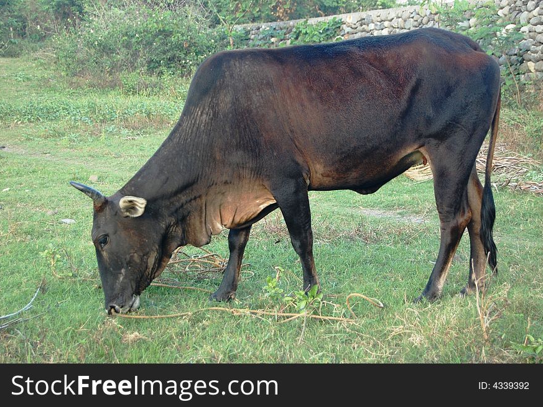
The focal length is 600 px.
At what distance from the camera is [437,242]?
6.21m

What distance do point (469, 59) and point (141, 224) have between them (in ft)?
9.05

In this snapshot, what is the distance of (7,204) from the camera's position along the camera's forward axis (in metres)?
7.44

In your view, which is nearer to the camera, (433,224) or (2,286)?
(2,286)

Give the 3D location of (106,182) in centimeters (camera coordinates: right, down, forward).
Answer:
(-234, -29, 855)

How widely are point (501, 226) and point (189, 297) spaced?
377cm

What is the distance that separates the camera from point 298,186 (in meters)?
4.48

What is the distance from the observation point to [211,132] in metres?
4.51

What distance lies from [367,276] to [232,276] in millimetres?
1196

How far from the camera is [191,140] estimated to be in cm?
452

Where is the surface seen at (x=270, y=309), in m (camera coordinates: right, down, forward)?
(-0.01, 0.78, 4.43)

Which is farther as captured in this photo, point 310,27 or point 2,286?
point 310,27

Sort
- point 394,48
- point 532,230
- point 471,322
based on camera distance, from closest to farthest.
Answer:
point 471,322, point 394,48, point 532,230

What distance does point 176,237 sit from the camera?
458 centimetres

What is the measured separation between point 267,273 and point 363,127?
1.67 meters

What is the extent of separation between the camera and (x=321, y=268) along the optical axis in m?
5.49

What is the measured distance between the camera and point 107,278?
14.1 feet

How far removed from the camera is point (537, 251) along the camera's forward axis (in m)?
5.69

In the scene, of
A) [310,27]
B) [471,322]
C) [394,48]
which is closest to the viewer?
[471,322]

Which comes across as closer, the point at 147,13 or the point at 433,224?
the point at 433,224

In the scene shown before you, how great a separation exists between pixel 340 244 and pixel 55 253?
2754 mm

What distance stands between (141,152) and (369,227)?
523 centimetres
